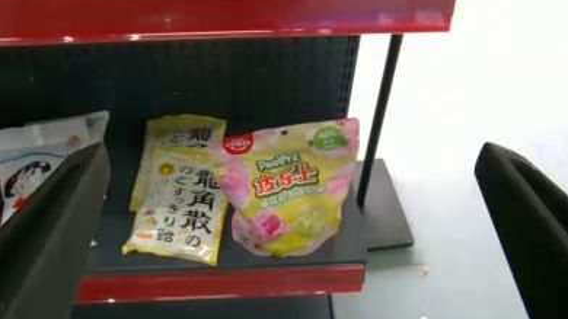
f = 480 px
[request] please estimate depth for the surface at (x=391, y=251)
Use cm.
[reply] 129.0 centimeters.
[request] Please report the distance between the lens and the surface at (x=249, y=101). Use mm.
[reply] 832 millimeters.
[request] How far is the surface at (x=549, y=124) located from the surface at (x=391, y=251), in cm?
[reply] 77.7 centimeters.
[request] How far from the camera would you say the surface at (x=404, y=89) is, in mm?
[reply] 1704 millimeters.
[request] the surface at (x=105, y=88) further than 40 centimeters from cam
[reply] Yes.
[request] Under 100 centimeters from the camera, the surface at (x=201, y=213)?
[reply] Yes.
